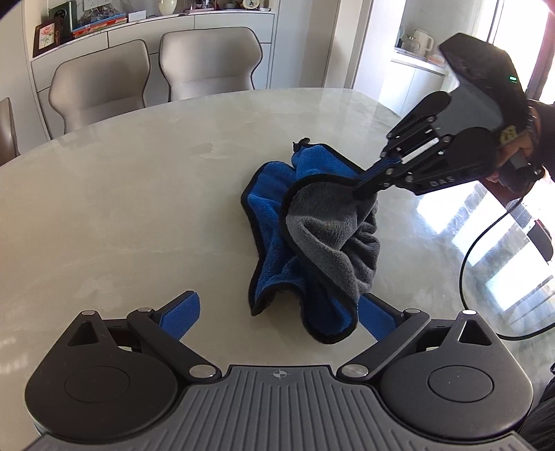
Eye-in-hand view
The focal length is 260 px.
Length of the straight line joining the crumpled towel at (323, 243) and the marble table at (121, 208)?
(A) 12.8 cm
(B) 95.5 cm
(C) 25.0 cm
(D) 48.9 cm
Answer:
C
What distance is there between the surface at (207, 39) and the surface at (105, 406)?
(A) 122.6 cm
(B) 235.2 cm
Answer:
A
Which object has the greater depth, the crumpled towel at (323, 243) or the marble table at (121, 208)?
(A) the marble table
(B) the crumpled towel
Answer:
A
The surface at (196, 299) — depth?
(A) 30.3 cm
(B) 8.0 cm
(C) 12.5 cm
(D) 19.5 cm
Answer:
C
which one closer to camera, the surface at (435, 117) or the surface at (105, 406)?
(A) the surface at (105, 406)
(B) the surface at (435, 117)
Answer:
A
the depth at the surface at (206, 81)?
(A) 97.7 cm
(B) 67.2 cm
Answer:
A
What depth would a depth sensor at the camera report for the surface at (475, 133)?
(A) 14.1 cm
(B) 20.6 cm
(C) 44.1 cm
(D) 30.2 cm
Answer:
A
